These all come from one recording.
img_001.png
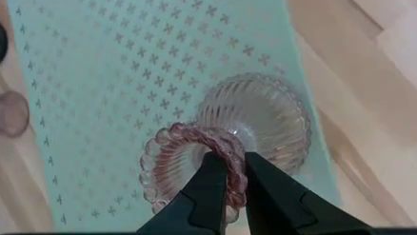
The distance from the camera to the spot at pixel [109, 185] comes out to 23 cm.
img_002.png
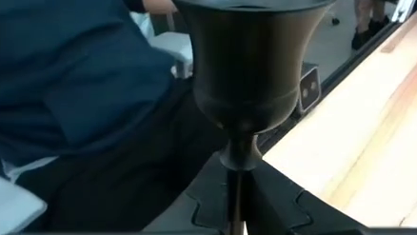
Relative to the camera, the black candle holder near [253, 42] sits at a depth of 7 cm.
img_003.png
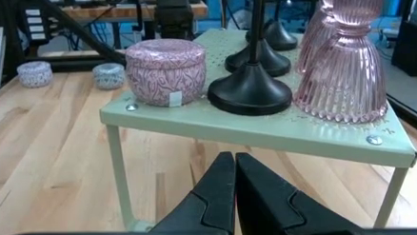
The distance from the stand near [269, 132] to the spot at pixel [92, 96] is 47 cm.
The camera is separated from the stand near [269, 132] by 20 cm.
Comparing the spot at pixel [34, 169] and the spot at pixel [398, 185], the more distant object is the spot at pixel [34, 169].
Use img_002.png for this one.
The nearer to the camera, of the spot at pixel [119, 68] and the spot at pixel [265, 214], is the spot at pixel [265, 214].
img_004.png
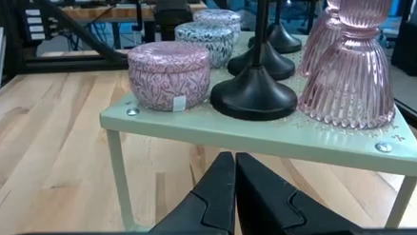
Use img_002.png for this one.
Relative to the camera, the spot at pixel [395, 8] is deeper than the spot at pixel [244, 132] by 48 cm.
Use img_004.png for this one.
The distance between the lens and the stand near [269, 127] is 21 cm.
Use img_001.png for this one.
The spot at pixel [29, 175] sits 45 cm from the camera.
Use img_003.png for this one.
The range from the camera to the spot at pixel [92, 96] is 60 cm.
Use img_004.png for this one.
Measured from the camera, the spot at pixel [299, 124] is 22 cm away.
